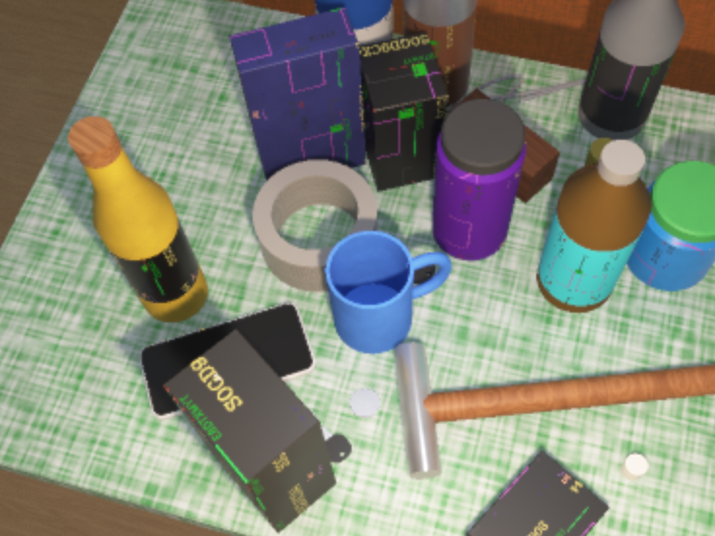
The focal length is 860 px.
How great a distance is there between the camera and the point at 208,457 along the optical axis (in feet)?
2.316

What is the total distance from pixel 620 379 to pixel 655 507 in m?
0.105

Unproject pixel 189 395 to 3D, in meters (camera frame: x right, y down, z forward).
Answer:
(-0.110, 0.083, 0.561)

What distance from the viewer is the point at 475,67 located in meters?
0.887

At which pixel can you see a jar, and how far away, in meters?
(686, 226), 0.678 meters

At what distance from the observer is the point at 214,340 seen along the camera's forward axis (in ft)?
2.451

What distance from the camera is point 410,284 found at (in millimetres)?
675

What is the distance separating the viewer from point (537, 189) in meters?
0.804

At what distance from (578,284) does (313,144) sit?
265mm

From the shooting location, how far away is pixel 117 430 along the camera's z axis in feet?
2.365

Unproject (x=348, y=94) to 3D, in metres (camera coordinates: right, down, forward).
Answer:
(-0.007, -0.146, 0.742)

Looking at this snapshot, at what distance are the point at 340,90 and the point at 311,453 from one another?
0.314 m

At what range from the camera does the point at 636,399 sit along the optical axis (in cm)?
69.5

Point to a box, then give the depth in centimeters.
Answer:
[535, 525], 63.5 centimeters

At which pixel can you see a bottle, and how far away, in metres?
[138,226], 0.636 metres

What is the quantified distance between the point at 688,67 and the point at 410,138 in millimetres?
586

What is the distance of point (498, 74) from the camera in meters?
0.881
